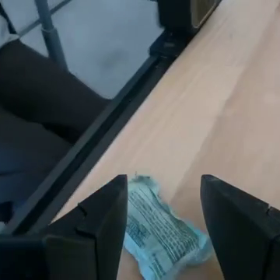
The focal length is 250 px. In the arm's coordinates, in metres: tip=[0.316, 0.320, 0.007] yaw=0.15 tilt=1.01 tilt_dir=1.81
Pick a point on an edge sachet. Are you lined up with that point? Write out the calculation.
Edge sachet: pixel (162, 230)
Where the gripper would land if it went straight down: (166, 197)
Gap right in the image: about -0.003 m
Gap up in the image: about -0.017 m
Image right, in the arm's axes = (cos(yaw), sin(yaw)) = (cos(0.15), sin(0.15)) = (0.989, 0.149)
Image up, in the arm's axes = (-sin(yaw), cos(yaw)) = (-0.149, 0.989)
Move = gap right * image right + gap up * image up = -0.003 * (0.989, 0.149) + (-0.017) * (-0.149, 0.989) = (0.000, -0.017) m
Target = tip + move = (0.316, 0.320) + (0.000, -0.017) = (0.316, 0.303) m
Distance to move = sqrt(0.000^2 + (-0.017)^2) = 0.017 m
Lined up (within 0.02 m)? 0.017 < 0.02, so yes
